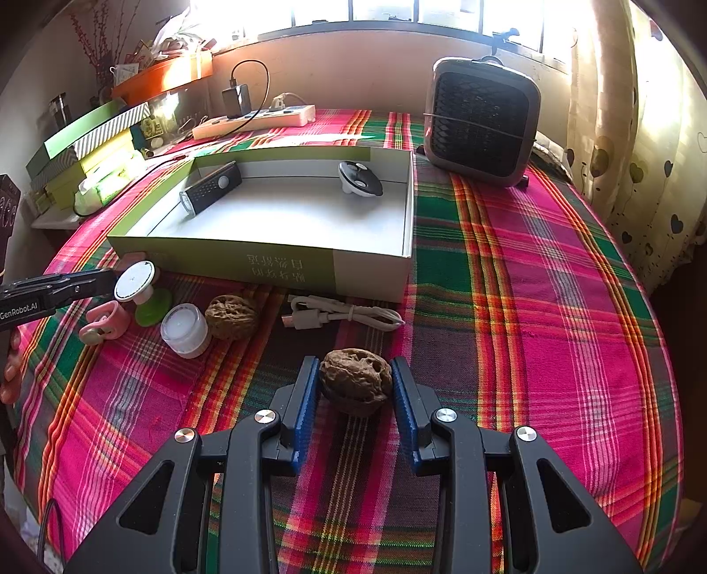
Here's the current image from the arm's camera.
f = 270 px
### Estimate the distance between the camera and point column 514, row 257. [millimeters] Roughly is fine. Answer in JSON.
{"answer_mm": 178}

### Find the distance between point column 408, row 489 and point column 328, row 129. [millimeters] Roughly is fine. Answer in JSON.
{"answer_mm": 450}

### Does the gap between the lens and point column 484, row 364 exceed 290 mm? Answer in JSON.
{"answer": false}

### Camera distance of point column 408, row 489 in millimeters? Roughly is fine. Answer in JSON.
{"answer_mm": 92}

